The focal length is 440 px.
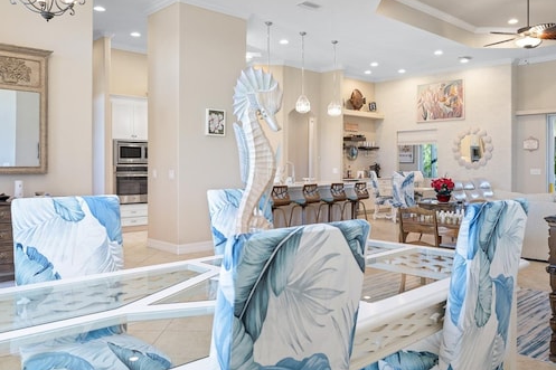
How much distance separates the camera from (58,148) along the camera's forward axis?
4896 millimetres

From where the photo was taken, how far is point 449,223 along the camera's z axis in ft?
15.7

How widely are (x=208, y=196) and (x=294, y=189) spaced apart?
4.61 metres

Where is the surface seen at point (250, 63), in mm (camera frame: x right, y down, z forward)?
(-605, -2660, 9631)

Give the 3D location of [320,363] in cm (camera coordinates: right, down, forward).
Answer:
(9, 39, 97)

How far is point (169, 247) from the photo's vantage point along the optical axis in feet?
20.1

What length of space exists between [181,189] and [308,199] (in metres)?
2.05

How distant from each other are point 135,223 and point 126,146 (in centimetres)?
139

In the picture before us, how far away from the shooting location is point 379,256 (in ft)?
7.37

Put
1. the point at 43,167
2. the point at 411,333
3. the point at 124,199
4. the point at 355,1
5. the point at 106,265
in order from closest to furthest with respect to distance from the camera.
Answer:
1. the point at 411,333
2. the point at 106,265
3. the point at 43,167
4. the point at 355,1
5. the point at 124,199

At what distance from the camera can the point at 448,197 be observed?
5517 millimetres

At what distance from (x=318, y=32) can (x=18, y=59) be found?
4.53m

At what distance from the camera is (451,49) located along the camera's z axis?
8.25 m

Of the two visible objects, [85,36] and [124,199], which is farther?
[124,199]

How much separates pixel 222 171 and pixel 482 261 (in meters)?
5.15

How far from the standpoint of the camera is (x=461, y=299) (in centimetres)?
149

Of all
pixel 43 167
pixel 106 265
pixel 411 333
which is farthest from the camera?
pixel 43 167

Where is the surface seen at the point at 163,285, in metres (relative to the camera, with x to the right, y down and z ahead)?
(-0.44, 0.39, 1.76)

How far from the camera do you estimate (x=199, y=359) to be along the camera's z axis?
1.13 metres

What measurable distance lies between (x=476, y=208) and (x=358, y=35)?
21.5 ft

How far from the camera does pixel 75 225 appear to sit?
210 cm

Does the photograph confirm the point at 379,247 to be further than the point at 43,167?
No
